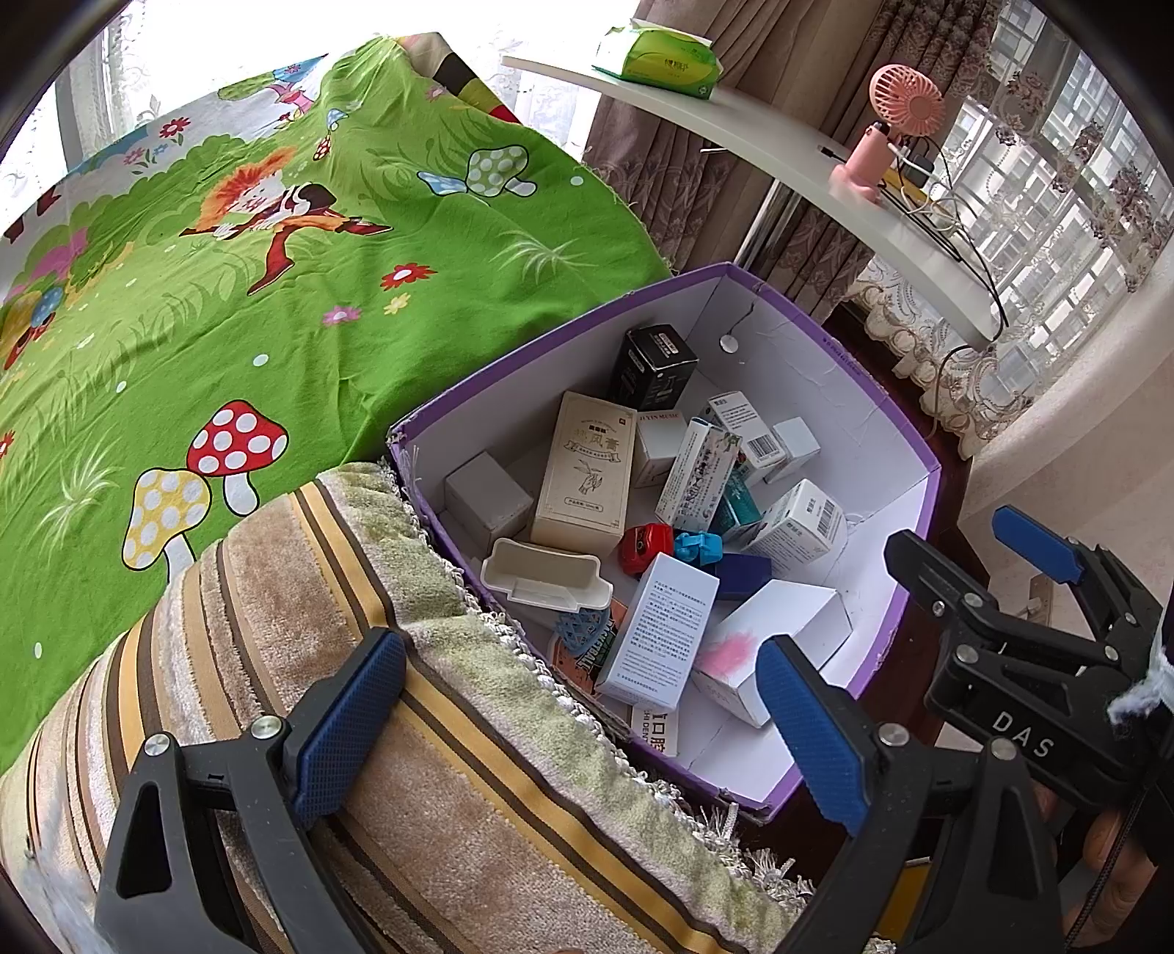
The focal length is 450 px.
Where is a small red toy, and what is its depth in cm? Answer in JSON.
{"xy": [646, 541], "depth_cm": 28.5}
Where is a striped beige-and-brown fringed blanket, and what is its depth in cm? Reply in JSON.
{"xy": [495, 826], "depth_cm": 8.1}
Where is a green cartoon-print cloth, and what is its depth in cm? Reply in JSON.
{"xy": [307, 249], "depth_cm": 24.9}
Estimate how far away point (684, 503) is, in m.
0.293
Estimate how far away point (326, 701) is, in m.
0.074
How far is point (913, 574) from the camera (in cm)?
12.5
